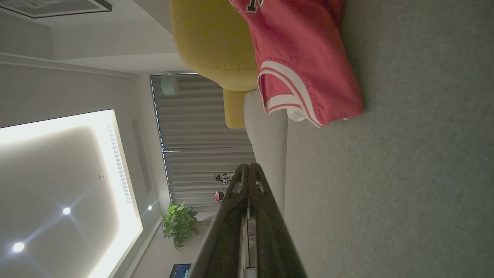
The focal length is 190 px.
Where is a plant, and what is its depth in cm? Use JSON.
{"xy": [179, 219], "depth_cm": 345.4}
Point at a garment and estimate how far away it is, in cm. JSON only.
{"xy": [307, 84], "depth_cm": 19.7}
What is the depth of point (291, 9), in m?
0.173
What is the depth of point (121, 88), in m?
3.151
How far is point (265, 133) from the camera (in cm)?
85.4
